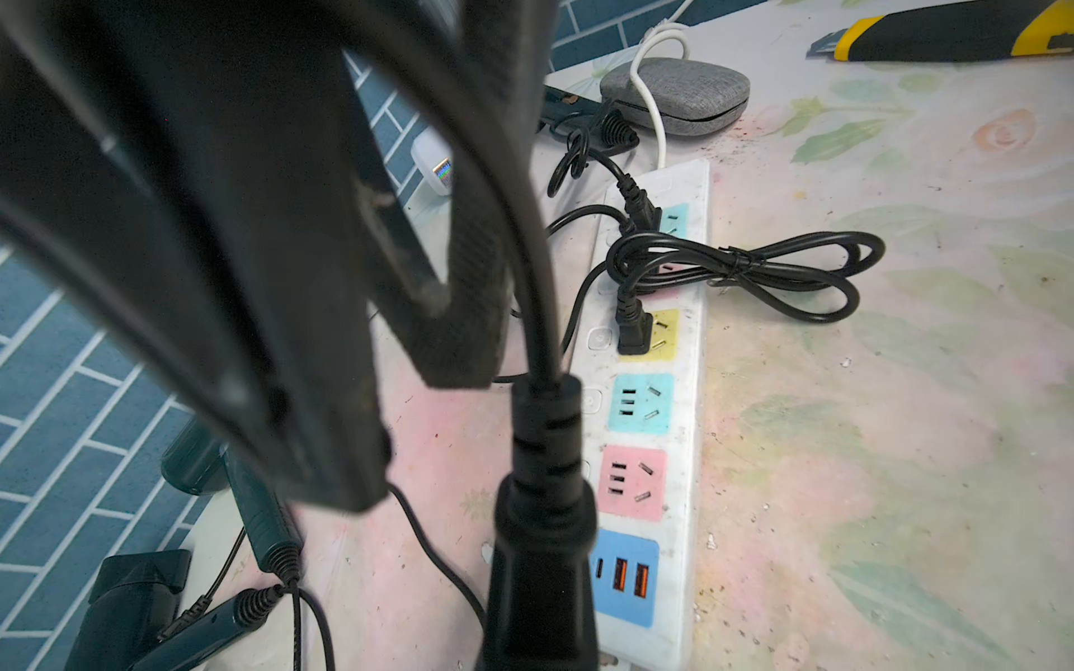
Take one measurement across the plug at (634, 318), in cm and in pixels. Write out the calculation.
Real span ≈ 3.2 cm
Edge pixels: (631, 354), (636, 296)
Span in the image = √((636 - 631)² + (354 - 296)²) = 58 px
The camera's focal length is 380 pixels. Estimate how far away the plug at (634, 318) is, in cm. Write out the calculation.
Distance = focal length × real span / span in the image = 380 × 3.2 / 58 = 21.0 cm
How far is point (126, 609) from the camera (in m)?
0.34
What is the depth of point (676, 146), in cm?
33.1
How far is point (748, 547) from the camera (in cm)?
18.1
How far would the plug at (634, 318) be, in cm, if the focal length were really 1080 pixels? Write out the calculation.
Distance = focal length × real span / span in the image = 1080 × 3.2 / 58 = 59.6 cm
